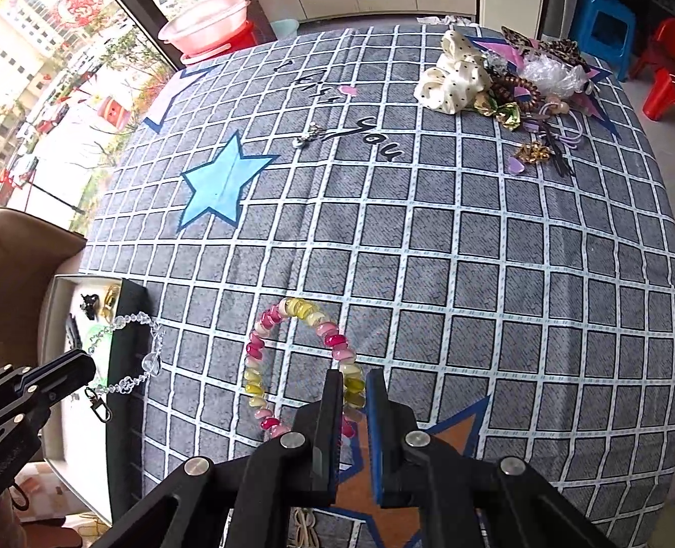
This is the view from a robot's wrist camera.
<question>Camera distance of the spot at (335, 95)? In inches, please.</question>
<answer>Somewhere near 12.6 in.</answer>
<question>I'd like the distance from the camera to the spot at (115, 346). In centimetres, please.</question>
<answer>Around 25.9 cm.</answer>
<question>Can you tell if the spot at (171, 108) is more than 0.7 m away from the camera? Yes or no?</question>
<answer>no</answer>
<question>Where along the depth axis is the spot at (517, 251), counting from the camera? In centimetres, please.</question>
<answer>It's 22.0 cm away.</answer>
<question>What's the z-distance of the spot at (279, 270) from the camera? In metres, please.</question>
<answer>That's 0.263 m.</answer>
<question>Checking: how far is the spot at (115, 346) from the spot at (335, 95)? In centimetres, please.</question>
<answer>roughly 36.4 cm</answer>
